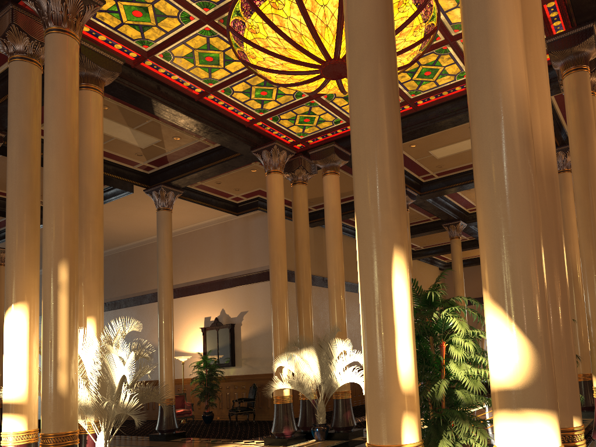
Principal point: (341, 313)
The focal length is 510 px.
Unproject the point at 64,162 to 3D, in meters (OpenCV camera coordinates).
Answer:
(-3.01, -1.66, 5.54)

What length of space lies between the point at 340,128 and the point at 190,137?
3.04 meters

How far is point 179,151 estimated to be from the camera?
10847 mm

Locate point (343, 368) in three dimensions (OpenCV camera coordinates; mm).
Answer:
(130, 1073, 9973)

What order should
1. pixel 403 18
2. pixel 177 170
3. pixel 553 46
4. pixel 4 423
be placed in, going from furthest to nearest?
pixel 177 170 → pixel 553 46 → pixel 403 18 → pixel 4 423

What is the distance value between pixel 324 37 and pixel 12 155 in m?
4.08

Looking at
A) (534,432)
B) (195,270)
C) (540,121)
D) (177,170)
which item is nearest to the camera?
(534,432)

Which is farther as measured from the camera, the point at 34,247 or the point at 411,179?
the point at 411,179

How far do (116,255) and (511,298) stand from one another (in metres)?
18.7

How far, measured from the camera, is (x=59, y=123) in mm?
5563

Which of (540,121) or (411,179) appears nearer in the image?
(540,121)

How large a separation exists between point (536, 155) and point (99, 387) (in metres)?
5.11

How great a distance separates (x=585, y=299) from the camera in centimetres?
697

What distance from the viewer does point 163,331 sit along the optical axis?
38.2 feet

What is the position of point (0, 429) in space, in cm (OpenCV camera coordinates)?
(-1046, 361, 1579)

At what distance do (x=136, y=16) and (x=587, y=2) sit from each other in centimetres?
590

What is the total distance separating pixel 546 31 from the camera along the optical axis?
7476 mm

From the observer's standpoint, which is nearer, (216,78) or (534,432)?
(534,432)

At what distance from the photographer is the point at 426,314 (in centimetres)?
366

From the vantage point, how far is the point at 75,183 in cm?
564

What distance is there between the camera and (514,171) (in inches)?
110

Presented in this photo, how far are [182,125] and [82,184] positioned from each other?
9.86 ft

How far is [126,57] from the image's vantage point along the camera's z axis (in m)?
7.51
